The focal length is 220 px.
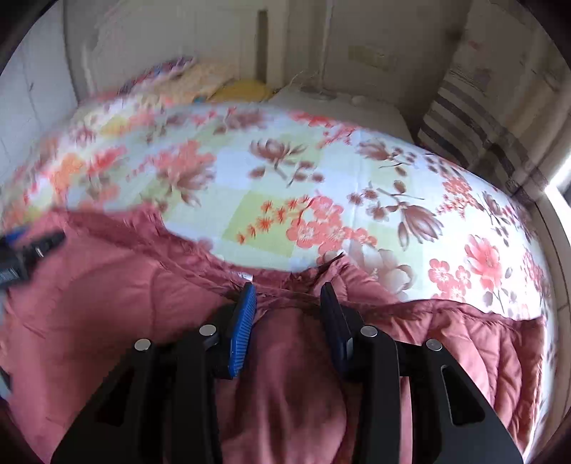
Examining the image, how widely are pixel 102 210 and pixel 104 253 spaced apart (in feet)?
0.409

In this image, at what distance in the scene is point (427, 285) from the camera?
159mm

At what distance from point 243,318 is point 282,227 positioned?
105 mm

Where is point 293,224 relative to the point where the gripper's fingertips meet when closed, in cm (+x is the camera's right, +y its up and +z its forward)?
(0.5, 4.6, 5.8)

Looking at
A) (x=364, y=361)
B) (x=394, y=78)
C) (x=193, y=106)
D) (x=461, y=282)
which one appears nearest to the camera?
(x=364, y=361)

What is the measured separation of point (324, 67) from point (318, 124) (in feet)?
2.363

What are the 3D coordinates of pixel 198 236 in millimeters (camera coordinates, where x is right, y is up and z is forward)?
(-74, -1, 175)

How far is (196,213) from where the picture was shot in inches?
7.43

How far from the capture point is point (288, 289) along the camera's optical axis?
0.146 metres

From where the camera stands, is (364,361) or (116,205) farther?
(116,205)

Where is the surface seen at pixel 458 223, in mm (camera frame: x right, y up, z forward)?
(204, 14, 203)

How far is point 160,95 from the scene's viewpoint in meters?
0.331

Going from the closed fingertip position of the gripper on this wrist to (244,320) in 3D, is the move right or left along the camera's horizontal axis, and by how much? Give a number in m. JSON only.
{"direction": "left", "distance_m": 0.020}

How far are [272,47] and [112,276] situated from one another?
100.5 centimetres

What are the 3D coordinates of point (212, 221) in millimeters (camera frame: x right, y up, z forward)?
(-65, 12, 184)

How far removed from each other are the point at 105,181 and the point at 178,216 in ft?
0.508

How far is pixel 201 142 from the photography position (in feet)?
0.834

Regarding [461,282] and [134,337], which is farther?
[461,282]

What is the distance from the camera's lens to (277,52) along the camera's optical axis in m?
0.697

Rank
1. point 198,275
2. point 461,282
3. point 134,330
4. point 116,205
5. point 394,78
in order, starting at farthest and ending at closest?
point 394,78
point 116,205
point 461,282
point 198,275
point 134,330

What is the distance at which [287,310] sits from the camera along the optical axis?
0.125 metres

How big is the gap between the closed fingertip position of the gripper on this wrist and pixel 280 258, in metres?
0.044

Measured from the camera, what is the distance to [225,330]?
3.10 inches

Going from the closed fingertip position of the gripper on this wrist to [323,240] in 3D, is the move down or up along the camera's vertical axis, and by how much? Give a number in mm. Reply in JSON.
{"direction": "up", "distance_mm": 32}

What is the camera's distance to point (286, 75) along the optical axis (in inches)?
31.55

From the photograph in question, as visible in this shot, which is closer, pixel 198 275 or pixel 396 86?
pixel 198 275

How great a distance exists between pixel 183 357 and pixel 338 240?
0.148m
